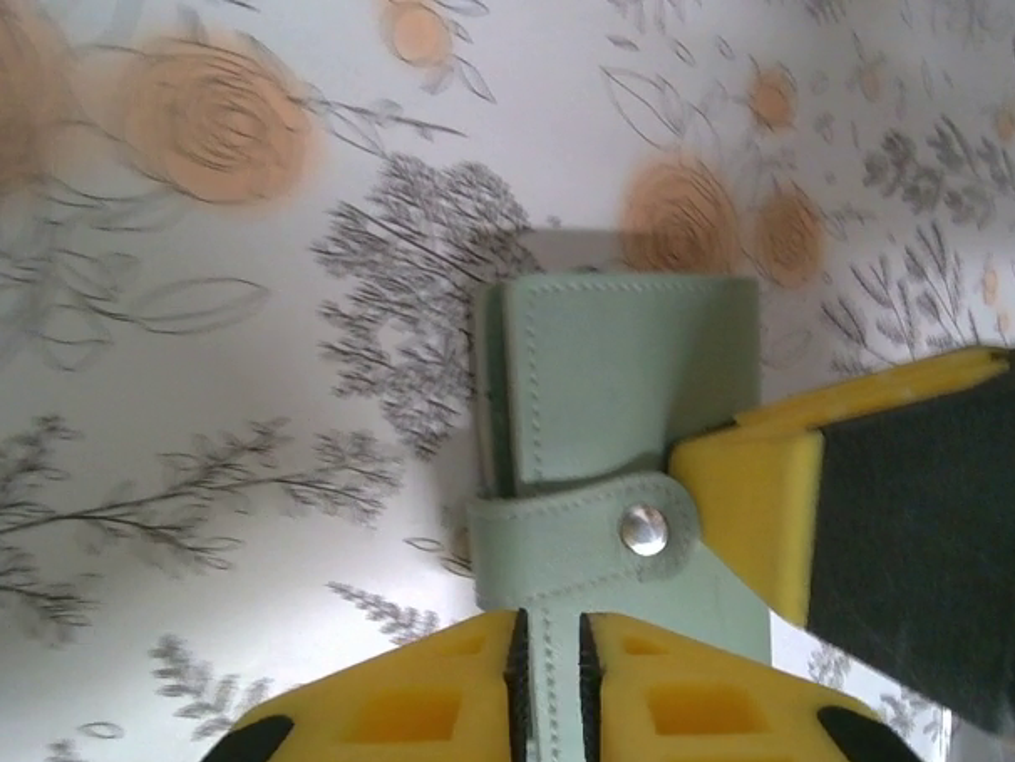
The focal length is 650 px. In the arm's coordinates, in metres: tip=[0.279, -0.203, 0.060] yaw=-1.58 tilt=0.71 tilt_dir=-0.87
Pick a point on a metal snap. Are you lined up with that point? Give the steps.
Metal snap: pixel (644, 531)
Going straight down, the gripper lands at: (429, 571)
Gap right in the image ~ 0.037 m
Gap up in the image ~ 0.007 m
Image right, in the arm's axes = (cos(yaw), sin(yaw)) = (cos(-1.58), sin(-1.58)) = (-0.009, -1.000)
Image up, in the arm's axes = (-sin(yaw), cos(yaw)) = (1.000, -0.009)
Move = gap right * image right + gap up * image up = 0.037 * (-0.009, -1.000) + 0.007 * (1.000, -0.009) = (0.007, -0.037) m
Goal = tip + move = (0.279, -0.203) + (0.007, -0.037) = (0.286, -0.240) m
Distance to move = sqrt(0.007**2 + (-0.037)**2) = 0.038 m
Lined up (within 0.02 m)? 0.038 >= 0.02, so no
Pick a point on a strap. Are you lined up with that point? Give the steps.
Strap: pixel (553, 546)
Going straight down, the gripper lands at: (429, 571)
Gap right in the image ~ 0.018 m
Gap up in the image ~ 0.006 m
Image right, in the arm's axes = (cos(yaw), sin(yaw)) = (cos(-1.58), sin(-1.58)) = (-0.009, -1.000)
Image up, in the arm's axes = (-sin(yaw), cos(yaw)) = (1.000, -0.009)
Move = gap right * image right + gap up * image up = 0.018 * (-0.009, -1.000) + 0.006 * (1.000, -0.009) = (0.006, -0.018) m
Goal = tip + move = (0.279, -0.203) + (0.006, -0.018) = (0.285, -0.221) m
Distance to move = sqrt(0.006**2 + (-0.018)**2) = 0.019 m
Lined up (within 0.02 m)? 0.019 < 0.02, so yes
